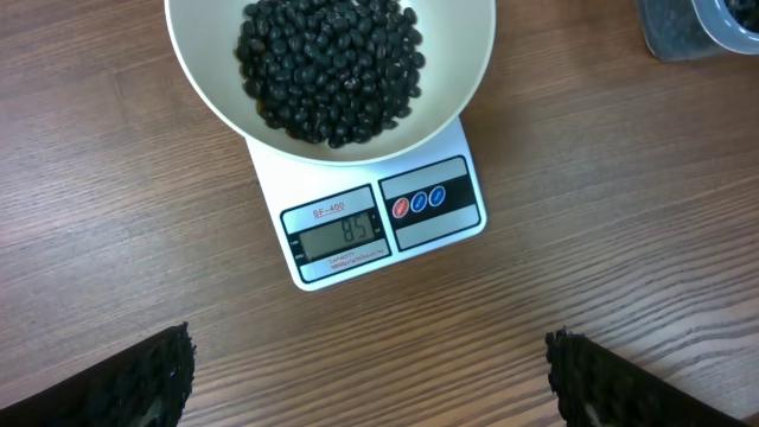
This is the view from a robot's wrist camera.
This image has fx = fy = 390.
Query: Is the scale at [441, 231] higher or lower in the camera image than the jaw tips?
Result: The scale at [441, 231] is higher in the camera image.
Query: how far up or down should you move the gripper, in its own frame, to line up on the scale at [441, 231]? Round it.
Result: The up/down move of the end effector in its own frame that lines it up with the scale at [441, 231] is 7 cm down.
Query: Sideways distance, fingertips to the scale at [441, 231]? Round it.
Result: About 5 cm right, I think.
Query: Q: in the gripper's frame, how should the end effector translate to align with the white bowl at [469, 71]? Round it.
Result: Move the gripper 5 cm right and 5 cm up.
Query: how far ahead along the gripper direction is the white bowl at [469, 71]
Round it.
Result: It's 16 cm.
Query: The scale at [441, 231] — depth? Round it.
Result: Approximately 29 cm.
